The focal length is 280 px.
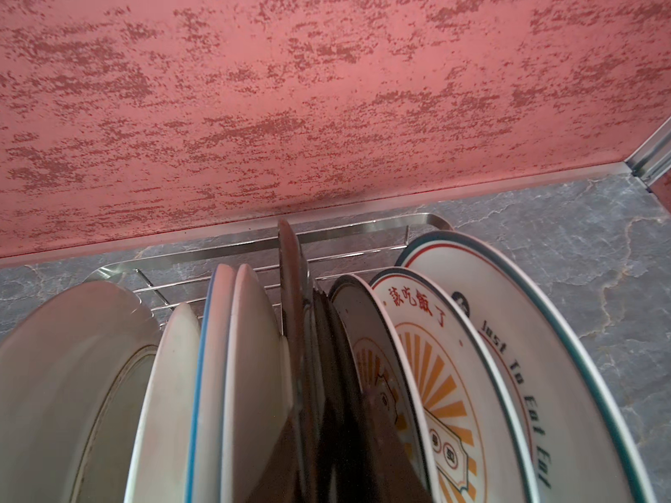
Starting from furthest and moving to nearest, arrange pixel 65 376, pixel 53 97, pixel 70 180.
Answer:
pixel 70 180 > pixel 53 97 > pixel 65 376

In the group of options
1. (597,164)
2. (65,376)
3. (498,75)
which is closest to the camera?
(65,376)

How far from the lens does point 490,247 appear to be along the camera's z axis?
5.00 inches

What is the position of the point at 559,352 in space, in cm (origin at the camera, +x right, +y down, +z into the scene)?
(7.7, 3.2, 9.9)

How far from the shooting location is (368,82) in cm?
26.6

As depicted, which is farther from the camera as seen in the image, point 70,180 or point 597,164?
point 597,164

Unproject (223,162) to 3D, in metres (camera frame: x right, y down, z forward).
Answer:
(-0.128, -0.096, 0.319)

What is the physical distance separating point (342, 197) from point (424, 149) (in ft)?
0.40

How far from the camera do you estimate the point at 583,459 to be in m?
0.10

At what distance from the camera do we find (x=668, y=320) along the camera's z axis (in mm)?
294

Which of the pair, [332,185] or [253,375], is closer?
[253,375]

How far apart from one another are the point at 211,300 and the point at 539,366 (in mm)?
133

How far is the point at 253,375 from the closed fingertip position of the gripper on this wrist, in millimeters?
32

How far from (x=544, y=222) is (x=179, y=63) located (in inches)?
16.91

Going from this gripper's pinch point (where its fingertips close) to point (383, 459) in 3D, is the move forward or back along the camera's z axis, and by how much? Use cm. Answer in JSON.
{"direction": "back", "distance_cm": 2.9}

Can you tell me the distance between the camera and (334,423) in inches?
3.42

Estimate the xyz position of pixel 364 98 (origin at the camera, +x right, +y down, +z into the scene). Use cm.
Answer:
(2.9, -14.4, 27.9)

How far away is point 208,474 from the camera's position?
0.08 m

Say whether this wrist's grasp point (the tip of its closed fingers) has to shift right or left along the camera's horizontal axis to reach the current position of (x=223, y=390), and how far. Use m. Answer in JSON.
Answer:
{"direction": "left", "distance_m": 0.035}

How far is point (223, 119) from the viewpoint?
0.28 m

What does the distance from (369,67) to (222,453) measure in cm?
28.0

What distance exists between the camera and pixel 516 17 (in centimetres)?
24.0

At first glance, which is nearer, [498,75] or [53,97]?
[53,97]

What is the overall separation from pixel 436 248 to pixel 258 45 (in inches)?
8.14

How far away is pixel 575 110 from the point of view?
335mm

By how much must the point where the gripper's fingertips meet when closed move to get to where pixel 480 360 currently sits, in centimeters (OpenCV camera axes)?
(6.3, -0.6, 2.5)

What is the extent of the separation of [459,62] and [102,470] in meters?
0.36
